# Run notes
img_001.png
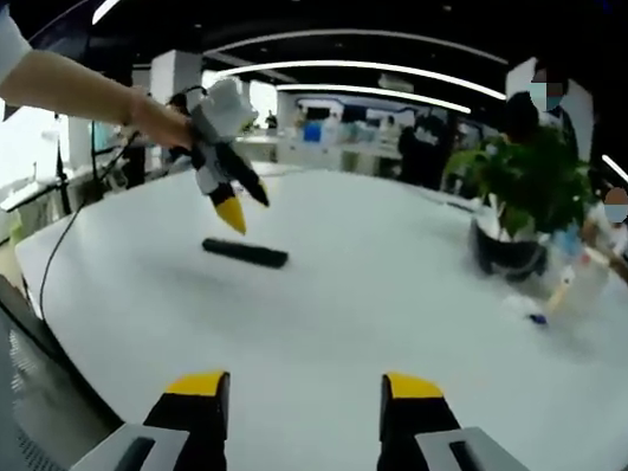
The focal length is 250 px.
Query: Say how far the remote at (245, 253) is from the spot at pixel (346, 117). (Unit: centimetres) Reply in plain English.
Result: Around 505.6 cm.
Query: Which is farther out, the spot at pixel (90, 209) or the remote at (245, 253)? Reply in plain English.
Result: Looks like the spot at pixel (90, 209).
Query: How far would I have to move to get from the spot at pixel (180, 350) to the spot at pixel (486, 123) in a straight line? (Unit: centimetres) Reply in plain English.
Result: Roughly 553.9 cm in a straight line.
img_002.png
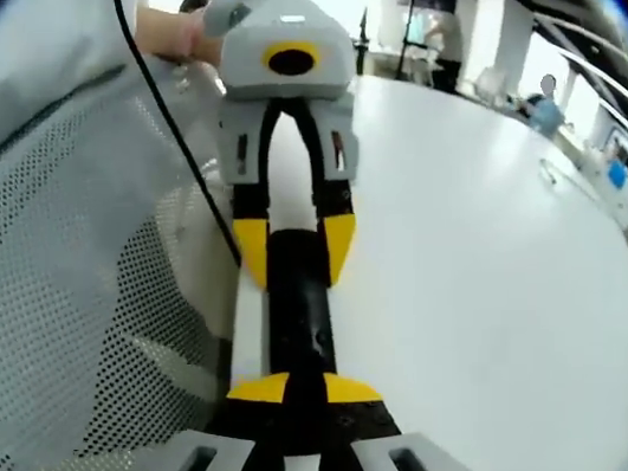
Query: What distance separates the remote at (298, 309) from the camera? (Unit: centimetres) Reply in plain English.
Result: Looks like 14.4 cm.
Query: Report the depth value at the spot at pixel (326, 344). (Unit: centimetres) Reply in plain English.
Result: The depth is 13.3 cm.
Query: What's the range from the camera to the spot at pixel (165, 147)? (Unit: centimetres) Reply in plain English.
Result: Maybe 20.8 cm.
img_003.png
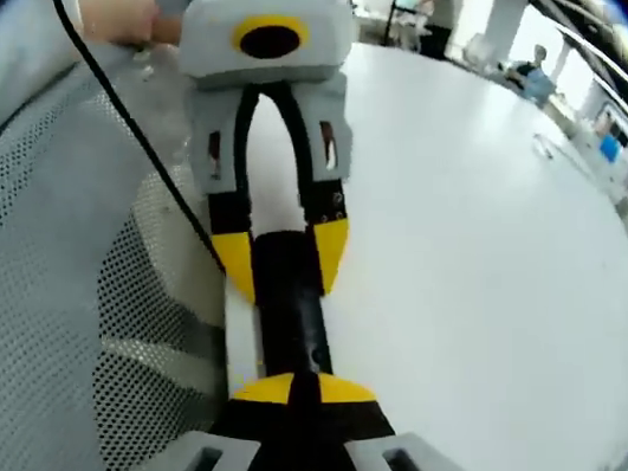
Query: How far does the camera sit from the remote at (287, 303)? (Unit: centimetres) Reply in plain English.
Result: 14.0 cm.
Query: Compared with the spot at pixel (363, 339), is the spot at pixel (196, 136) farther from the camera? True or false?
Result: False.
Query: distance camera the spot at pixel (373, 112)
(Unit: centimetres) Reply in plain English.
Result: 30.4 cm or so.
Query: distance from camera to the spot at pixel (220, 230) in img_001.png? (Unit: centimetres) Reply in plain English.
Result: Its depth is about 47.2 cm.
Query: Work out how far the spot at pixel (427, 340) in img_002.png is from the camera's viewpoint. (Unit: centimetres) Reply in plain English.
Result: Depth: 14.9 cm.
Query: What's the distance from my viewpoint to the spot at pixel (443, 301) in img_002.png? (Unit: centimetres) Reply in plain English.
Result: Somewhere near 17.0 cm.
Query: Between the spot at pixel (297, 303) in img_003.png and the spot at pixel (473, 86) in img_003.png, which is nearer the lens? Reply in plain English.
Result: The spot at pixel (297, 303) in img_003.png is nearer.
